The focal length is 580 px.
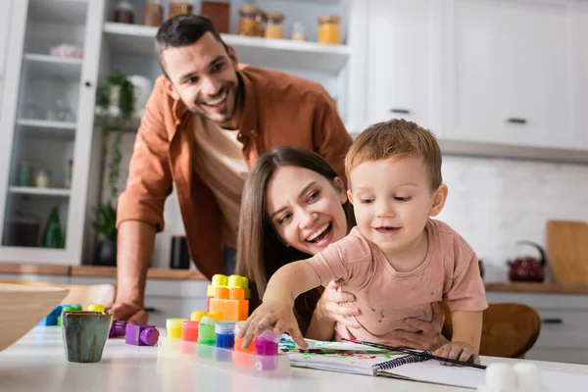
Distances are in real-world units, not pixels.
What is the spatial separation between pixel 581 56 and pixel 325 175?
8.62 feet

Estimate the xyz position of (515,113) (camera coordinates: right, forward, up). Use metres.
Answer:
(1.26, 3.27, 0.47)

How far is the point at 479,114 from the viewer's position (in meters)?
3.22

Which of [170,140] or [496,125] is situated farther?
[496,125]

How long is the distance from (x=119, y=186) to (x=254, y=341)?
2694 millimetres

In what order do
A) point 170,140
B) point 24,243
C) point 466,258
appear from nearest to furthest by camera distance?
point 466,258
point 170,140
point 24,243

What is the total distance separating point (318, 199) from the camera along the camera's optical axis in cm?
140

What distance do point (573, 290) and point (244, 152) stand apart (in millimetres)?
2042

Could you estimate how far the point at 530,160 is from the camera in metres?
3.57

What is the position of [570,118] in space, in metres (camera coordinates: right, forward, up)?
(1.60, 3.33, 0.45)

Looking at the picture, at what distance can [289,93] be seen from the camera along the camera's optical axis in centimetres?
190

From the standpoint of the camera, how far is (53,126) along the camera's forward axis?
118 inches

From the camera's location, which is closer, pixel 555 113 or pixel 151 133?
pixel 151 133

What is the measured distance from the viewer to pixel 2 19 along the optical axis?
296 centimetres

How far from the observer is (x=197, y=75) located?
168cm

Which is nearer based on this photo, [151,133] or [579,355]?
[151,133]

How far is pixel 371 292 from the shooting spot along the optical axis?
104 cm

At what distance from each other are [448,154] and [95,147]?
2.04 meters

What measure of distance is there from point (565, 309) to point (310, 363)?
2659mm

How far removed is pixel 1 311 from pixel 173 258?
252 centimetres

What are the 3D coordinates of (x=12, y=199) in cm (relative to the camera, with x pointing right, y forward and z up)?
(-143, 292, -2)

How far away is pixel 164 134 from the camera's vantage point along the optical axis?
6.48 feet

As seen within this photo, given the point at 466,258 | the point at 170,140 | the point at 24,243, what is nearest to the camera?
the point at 466,258
